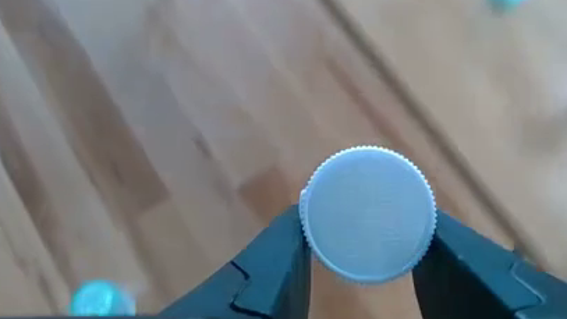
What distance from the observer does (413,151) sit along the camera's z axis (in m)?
0.405

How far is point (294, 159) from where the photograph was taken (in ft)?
1.252

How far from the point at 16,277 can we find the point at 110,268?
58mm

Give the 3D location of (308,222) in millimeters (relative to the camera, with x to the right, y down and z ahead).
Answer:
(5, 12, 87)

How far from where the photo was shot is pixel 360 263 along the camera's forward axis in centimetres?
8.6

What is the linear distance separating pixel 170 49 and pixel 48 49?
0.316ft

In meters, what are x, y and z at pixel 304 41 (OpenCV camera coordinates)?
(0.021, -0.114, 0.432)

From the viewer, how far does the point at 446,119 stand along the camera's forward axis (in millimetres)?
240

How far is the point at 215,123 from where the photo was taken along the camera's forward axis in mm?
382

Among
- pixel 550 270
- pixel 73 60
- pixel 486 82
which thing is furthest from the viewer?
pixel 73 60

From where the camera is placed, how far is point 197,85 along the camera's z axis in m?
0.393

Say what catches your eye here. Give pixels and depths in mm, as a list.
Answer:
- bluish bottle (368, 213): 86 mm
- white cap (311, 227): 87 mm

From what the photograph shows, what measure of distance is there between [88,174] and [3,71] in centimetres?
11.2

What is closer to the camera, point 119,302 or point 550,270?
point 550,270

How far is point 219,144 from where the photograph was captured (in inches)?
14.78

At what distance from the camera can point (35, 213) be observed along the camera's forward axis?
332 millimetres

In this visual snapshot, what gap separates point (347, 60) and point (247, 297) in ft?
1.286

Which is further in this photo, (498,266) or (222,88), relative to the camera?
(222,88)
